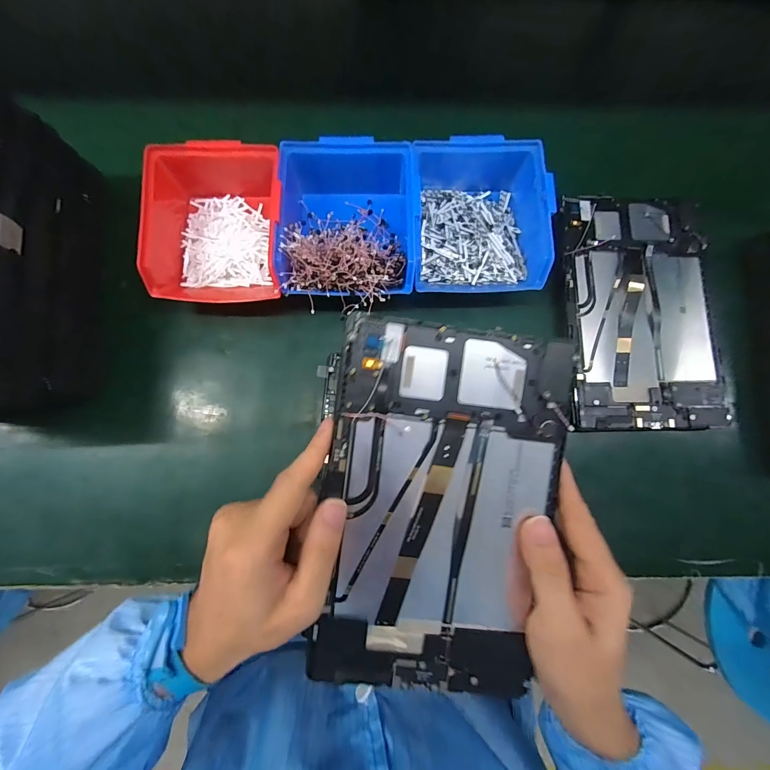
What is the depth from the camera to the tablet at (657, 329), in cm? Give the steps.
Edges: (645, 201), (645, 430)
Actual span across the line of sight ~ 22.9 cm
Span in pixels = 430 - 201 = 229 px
Focal length ~ 360 px
Depth = focal length * actual span / span in pixels = 360 * 22.9 / 229 = 36.0 cm
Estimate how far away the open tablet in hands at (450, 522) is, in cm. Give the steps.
Edges: (453, 328), (423, 687)
Actual span across the line of sight ~ 23.4 cm
Span in pixels = sqrt((453 - 423)**2 + (687 - 328)**2) = 360 px
Depth = focal length * actual span / span in pixels = 360 * 23.4 / 360 = 23.4 cm
